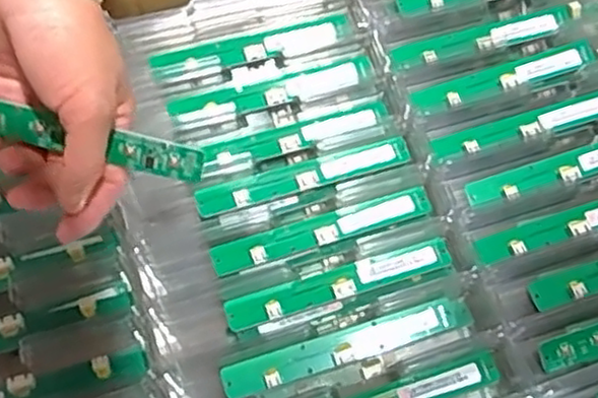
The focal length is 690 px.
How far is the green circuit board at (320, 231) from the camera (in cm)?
42.9
